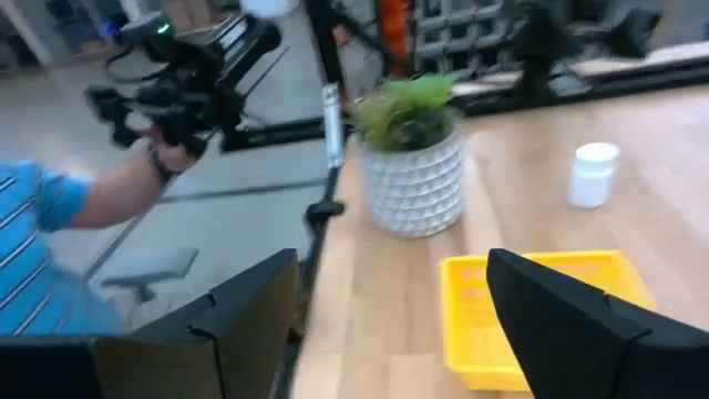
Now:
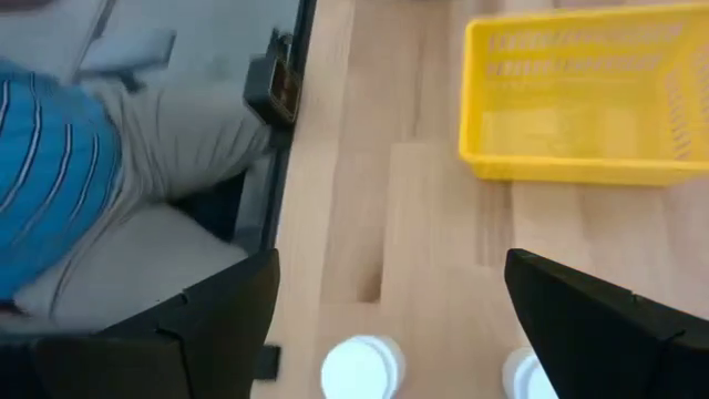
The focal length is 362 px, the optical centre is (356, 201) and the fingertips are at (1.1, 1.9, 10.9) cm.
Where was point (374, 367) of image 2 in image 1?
out of view
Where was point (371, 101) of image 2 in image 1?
[371, 318]
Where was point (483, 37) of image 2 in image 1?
[457, 269]
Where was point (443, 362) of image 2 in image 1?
out of view
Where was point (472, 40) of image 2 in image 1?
[449, 271]
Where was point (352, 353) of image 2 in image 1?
out of view
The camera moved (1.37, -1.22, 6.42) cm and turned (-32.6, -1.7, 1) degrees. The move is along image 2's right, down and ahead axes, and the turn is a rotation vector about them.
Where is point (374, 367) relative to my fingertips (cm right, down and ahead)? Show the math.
Match in image 1: out of view, so can't triangulate
Depth ~ 18.0 cm
Right of the camera = (x - centre x) * depth / focal length = (374 - 356) * 18.0 / 362 = 0.9 cm
Down from the camera = (y - centre y) * depth / focal length = (367 - 201) * 18.0 / 362 = 8.3 cm
Offset = (right, down, depth) - fingertips = (0.9, 8.3, 18.0) - (1.1, 1.9, 10.9) = (-0.2, 6.4, 7.1) cm
Would closing now pinch that exact spot? no
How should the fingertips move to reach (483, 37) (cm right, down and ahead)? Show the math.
Match in image 1: (457, 269)
Lens distortion: small, but the parallax is too slight for a reliable depth
Depth ~ 26.1 cm
Right of the camera ~ 9.3 cm
Down from the camera ~ -12.0 cm
Offset = (right, down, depth) - fingertips = (9.3, -12.0, 26.1) - (1.1, 1.9, 10.9) = (8.2, -13.9, 15.2) cm
Would closing now pinch that exact spot? no
